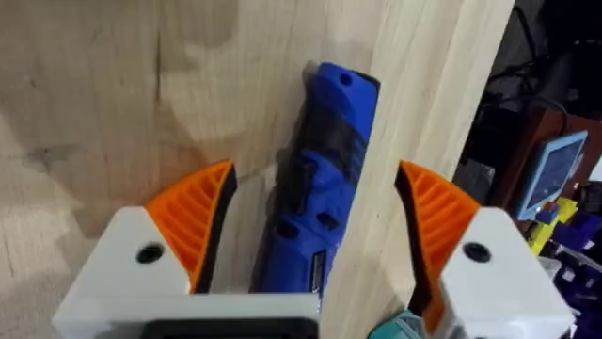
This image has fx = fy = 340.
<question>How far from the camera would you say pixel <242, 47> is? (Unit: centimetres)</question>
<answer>In this image, the depth of pixel <242, 47> is roughly 17.3 centimetres.</answer>
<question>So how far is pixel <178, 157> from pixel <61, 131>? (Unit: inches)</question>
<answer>As the crow flies, pixel <178, 157> to pixel <61, 131> is 2.0 inches.</answer>
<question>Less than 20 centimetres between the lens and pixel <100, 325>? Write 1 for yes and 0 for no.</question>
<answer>1</answer>
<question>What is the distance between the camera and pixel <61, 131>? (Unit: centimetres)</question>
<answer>The range from the camera to pixel <61, 131> is 14.0 centimetres.</answer>
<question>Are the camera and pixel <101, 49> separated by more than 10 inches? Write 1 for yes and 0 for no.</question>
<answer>0</answer>
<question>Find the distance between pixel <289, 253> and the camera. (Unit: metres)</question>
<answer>Relative to the camera, pixel <289, 253> sits at a depth of 0.202 metres.</answer>
